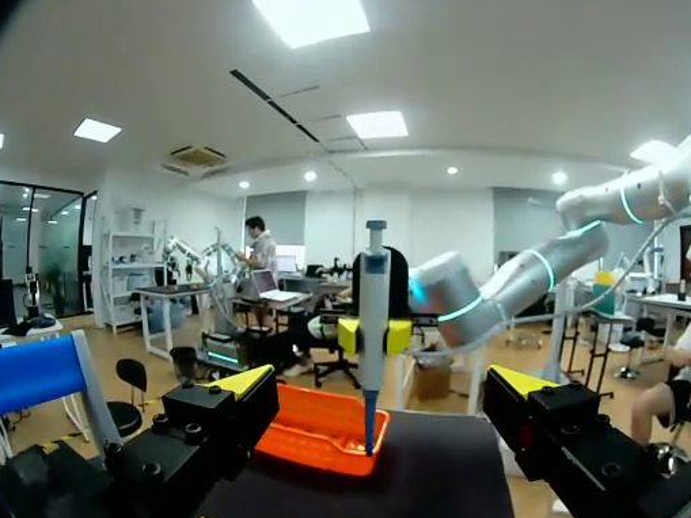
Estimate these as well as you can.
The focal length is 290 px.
(1) need distance pixel (307, 25) to pixel (254, 152)
(A) 378 centimeters
(B) 269 centimeters
Solution: (B)
(2) Which has the lower depth value, pixel (577, 358) or pixel (361, 183)?
(A) pixel (361, 183)
(B) pixel (577, 358)
Solution: (B)
(3) Determine whether pixel (598, 115) is located at a distance greater than 430 centimeters from the camera.
(A) No
(B) Yes
Solution: (A)
(4) Now find how far pixel (496, 87) is from pixel (361, 183).
(A) 235 centimeters
(B) 352 centimeters
(C) 528 centimeters
(D) 792 centimeters
Solution: (B)
(5) Say the depth of pixel (424, 259).
(A) 259 centimeters
(B) 2010 centimeters
(C) 1015 centimeters
(D) 513 centimeters
Solution: (D)
(6) Looking at this photo, what's the depth of pixel (307, 25)?
(A) 136 centimeters
(B) 268 centimeters
Solution: (A)
(7) what depth is pixel (254, 152) at
(A) 383 centimeters
(B) 640 centimeters
(C) 1069 centimeters
Solution: (A)
(8) dist pixel (598, 115) to pixel (424, 259)?
(A) 650 centimeters
(B) 381 centimeters
(C) 224 centimeters
Solution: (B)
